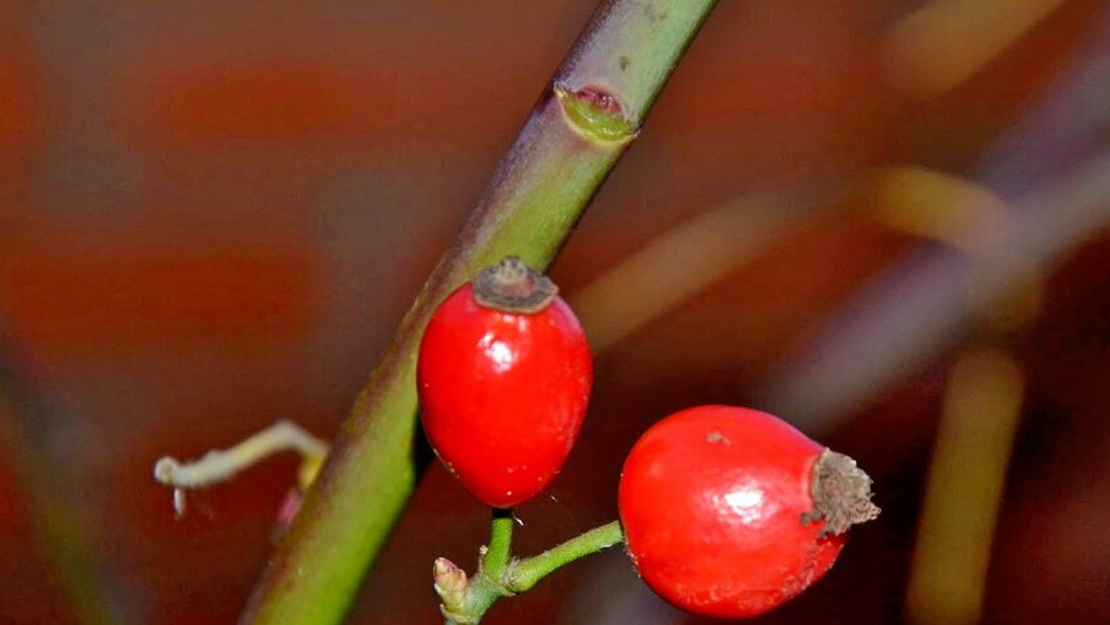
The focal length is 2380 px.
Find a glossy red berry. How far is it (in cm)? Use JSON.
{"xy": [734, 510], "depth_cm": 17.5}
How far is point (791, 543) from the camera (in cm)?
17.5
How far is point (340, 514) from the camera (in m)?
0.174
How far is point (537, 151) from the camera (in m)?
0.169
